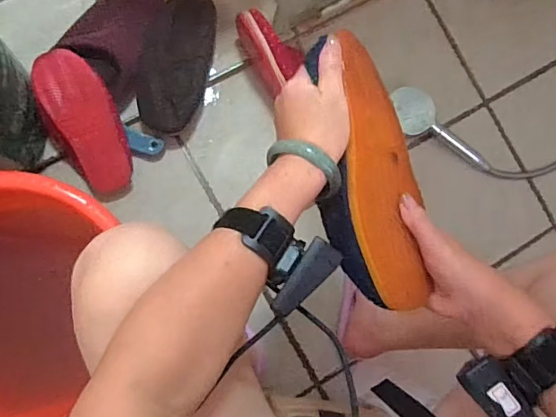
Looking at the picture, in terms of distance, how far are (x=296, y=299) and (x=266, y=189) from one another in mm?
91

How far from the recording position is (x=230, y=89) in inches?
35.78

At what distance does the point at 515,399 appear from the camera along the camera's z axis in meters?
0.391

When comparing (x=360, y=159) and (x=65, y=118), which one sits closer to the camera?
(x=360, y=159)

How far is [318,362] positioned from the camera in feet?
2.920

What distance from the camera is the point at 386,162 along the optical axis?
1.435ft

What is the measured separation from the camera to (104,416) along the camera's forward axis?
0.277 meters

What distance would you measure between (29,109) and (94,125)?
0.097 m

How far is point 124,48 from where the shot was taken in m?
0.793

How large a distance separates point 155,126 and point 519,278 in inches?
24.28

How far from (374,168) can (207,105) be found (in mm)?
541

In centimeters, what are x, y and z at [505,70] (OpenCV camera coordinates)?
(49.0, -29.8, 102.8)

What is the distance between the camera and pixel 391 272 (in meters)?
0.422

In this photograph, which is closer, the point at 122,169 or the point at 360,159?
the point at 360,159

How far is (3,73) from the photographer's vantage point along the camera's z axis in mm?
619

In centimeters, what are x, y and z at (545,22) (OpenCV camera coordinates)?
(57.3, -40.0, 102.3)

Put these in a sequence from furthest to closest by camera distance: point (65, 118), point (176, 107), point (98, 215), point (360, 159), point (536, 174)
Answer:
point (536, 174)
point (176, 107)
point (65, 118)
point (98, 215)
point (360, 159)

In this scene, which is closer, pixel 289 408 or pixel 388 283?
pixel 388 283

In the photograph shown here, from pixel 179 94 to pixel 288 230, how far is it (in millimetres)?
542

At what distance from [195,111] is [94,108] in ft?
0.577

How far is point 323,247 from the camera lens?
38.9cm

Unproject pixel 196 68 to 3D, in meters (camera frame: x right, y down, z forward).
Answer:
(-0.145, -0.250, 0.849)

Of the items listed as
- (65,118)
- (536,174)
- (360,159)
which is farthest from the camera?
(536,174)
